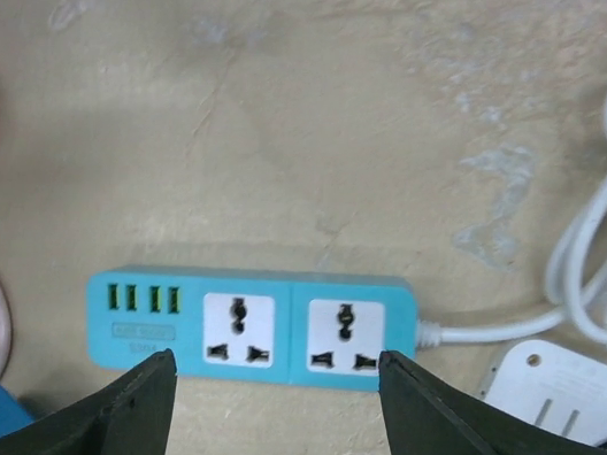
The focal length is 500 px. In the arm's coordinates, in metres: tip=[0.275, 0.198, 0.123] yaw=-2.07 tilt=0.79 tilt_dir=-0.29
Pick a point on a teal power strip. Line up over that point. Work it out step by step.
Teal power strip: at (293, 328)
Where the gripper would land: (315, 332)
Error right in the picture ≈ -0.010 m
Error up in the picture ≈ 0.001 m
Picture right, in the arm's axes = (cos(yaw), sin(yaw)) = (cos(-2.07), sin(-2.07)) = (-0.479, -0.878)
Picture up, in the arm's axes = (-sin(yaw), cos(yaw)) = (0.878, -0.479)
Move = error right × picture right + error up × picture up = -0.010 × (-0.479, -0.878) + 0.001 × (0.878, -0.479) = (0.006, 0.008) m
Target = tip + move = (0.275, 0.198) + (0.006, 0.008) = (0.281, 0.206) m
Distance to move = √(0.006² + 0.008²) = 0.010 m
Already lined up (within 0.02 m)? 0.010 < 0.02, so yes
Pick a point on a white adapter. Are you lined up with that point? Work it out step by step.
White adapter: at (570, 395)
Where the gripper would land: (315, 332)
Error right in the picture ≈ 0.114 m
Error up in the picture ≈ -0.029 m
Picture right, in the arm's axes = (cos(yaw), sin(yaw)) = (cos(-2.07), sin(-2.07)) = (-0.479, -0.878)
Picture up, in the arm's axes = (-sin(yaw), cos(yaw)) = (0.878, -0.479)
Move = error right × picture right + error up × picture up = 0.114 × (-0.479, -0.878) + (-0.029) × (0.878, -0.479) = (-0.080, -0.086) m
Target = tip + move = (0.275, 0.198) + (-0.080, -0.086) = (0.195, 0.112) m
Distance to move = √((-0.080)² + (-0.086)²) = 0.117 m
Lined up (within 0.02 m)? 0.117 ≥ 0.02, so no
